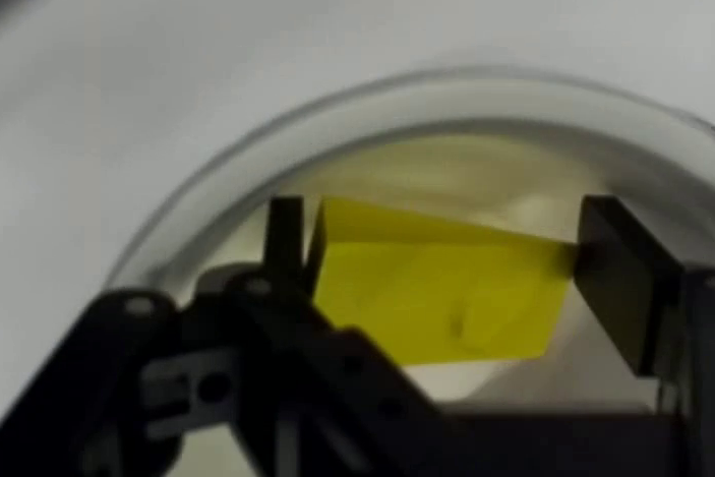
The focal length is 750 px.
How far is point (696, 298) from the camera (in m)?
0.117
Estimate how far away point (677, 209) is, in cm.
18.0
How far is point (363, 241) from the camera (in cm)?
14.9
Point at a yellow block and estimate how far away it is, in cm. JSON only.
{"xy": [447, 286], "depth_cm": 15.5}
